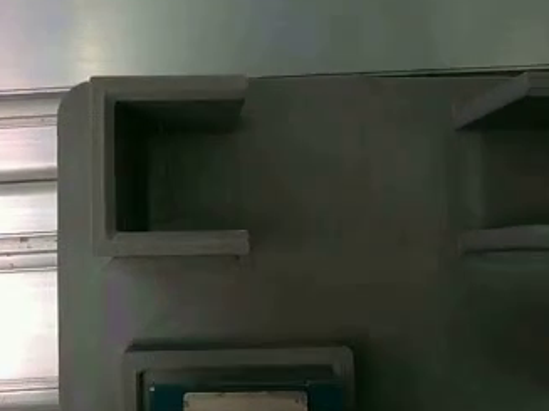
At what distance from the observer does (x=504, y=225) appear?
0.187m

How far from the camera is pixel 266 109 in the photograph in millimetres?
181

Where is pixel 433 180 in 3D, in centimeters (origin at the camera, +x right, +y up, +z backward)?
(4.3, 0.7, -18.5)

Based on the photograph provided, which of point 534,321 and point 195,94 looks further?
point 534,321

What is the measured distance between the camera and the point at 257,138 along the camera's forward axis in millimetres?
180

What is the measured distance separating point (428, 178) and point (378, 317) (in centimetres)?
4.0

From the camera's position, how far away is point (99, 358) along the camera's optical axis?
17.1 centimetres

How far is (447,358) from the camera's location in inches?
7.21

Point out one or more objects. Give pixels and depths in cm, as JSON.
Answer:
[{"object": "grey fixture plate", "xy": [412, 286], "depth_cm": 18.3}]

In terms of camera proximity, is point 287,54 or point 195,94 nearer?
point 195,94

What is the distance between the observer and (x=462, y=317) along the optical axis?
0.604 ft

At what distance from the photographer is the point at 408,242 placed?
0.183 meters

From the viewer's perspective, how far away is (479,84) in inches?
7.51

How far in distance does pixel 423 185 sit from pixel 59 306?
10.3 cm

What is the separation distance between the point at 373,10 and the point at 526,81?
0.057m

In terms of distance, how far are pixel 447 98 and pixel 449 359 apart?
71 millimetres

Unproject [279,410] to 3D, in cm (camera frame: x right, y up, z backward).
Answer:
(0.1, -4.6, -14.9)

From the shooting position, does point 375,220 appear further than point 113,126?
Yes
